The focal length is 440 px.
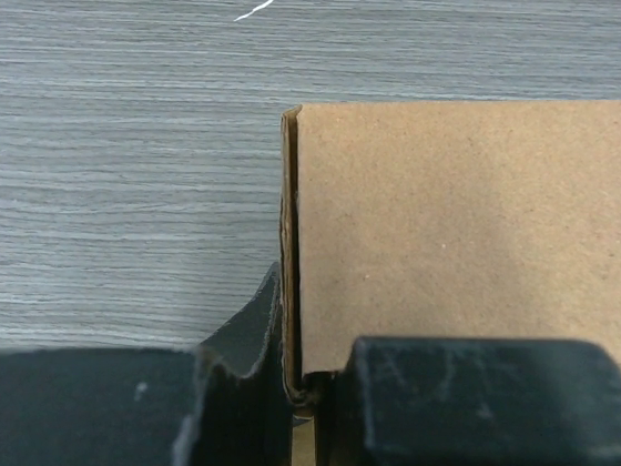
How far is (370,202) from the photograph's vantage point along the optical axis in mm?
68

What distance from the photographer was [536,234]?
64 mm

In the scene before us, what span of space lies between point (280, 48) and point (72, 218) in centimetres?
11.2

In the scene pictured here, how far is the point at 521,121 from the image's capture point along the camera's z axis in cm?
7.6

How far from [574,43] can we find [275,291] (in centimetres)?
17.6

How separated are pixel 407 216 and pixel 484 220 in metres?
0.011

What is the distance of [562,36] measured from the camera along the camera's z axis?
190 mm

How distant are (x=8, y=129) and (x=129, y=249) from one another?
78mm

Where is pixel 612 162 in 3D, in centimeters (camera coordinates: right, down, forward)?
(5.0, -1.2, 7.1)

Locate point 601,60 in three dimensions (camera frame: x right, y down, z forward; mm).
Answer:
(127, -75, 186)

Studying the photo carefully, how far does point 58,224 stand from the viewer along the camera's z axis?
0.168 m

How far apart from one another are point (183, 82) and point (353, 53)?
7.5cm

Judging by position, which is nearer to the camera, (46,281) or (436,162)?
(436,162)

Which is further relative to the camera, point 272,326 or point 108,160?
point 108,160

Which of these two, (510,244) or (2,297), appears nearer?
(510,244)

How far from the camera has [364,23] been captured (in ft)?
0.634

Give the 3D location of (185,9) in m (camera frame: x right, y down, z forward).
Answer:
(-0.057, -0.103, 0.197)

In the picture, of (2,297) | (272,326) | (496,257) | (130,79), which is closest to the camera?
(496,257)

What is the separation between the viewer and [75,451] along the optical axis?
30 millimetres

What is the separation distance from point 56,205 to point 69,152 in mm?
23

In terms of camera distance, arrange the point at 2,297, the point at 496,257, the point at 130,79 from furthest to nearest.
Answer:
the point at 130,79, the point at 2,297, the point at 496,257

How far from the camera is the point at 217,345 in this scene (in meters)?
0.082

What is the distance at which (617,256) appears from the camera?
0.062 m
